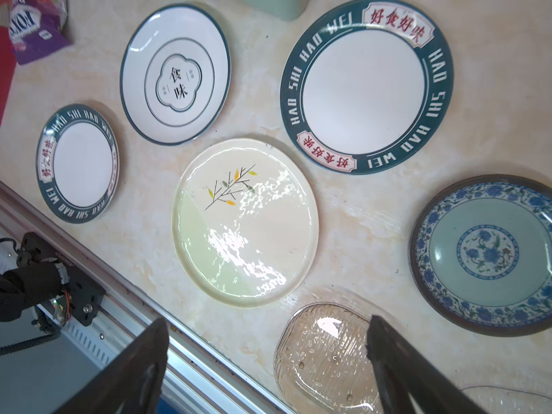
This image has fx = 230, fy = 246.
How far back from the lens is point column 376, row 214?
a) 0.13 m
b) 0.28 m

b

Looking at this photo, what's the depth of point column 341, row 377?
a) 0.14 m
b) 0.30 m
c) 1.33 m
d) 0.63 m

b

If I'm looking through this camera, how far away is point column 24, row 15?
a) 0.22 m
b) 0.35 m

b

